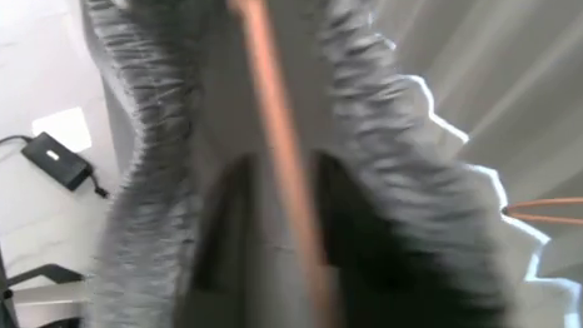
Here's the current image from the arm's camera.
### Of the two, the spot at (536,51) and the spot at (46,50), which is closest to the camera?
The spot at (536,51).

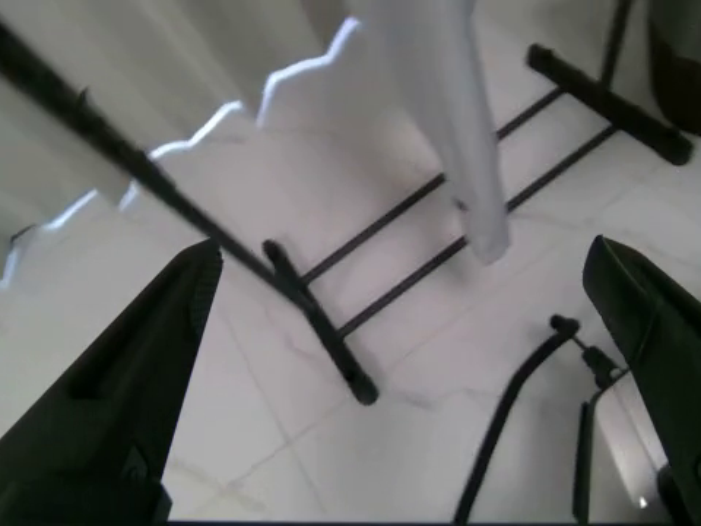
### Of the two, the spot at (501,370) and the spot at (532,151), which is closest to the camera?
The spot at (501,370).

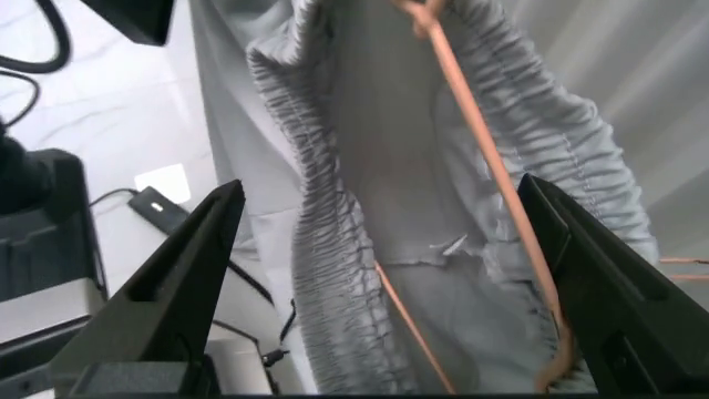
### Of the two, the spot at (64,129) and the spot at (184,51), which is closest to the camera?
The spot at (64,129).

